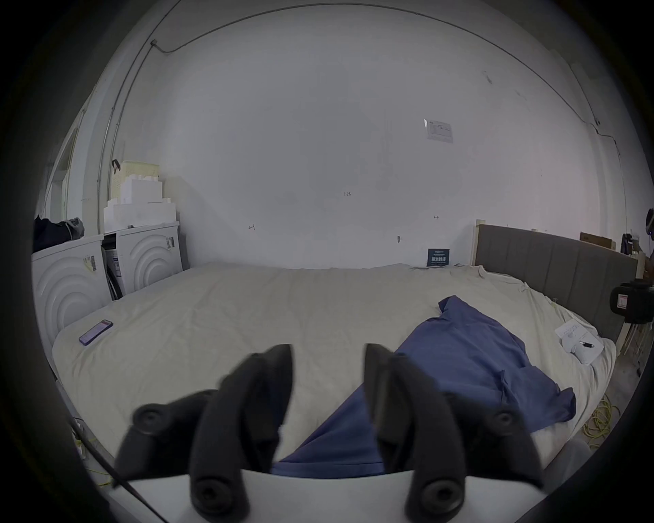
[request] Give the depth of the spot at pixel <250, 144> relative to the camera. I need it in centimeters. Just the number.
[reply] 111
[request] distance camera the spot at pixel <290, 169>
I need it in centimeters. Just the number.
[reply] 115
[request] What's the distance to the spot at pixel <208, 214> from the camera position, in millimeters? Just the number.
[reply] 1240
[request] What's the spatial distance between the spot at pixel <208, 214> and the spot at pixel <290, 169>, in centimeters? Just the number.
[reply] 70
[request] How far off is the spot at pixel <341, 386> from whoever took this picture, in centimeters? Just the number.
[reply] 32
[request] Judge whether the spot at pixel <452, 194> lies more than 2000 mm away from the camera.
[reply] no
